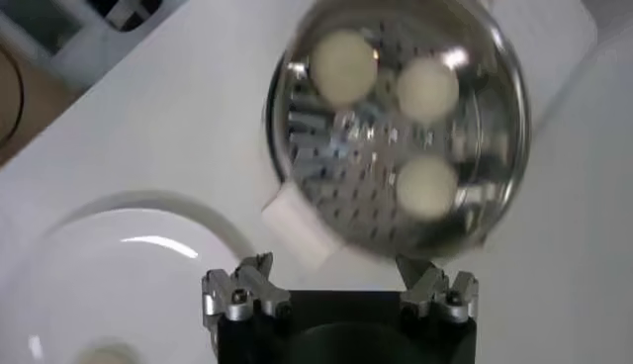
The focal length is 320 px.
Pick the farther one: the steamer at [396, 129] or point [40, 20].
Point [40, 20] is the farther one.
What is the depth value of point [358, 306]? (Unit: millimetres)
Close to 153 mm.
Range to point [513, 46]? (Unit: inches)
Its depth is about 25.1 in.
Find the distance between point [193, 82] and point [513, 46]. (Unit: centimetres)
Around 60.6 cm.
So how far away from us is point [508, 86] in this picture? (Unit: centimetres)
38.1 cm, roughly.
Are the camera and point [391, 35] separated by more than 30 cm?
yes
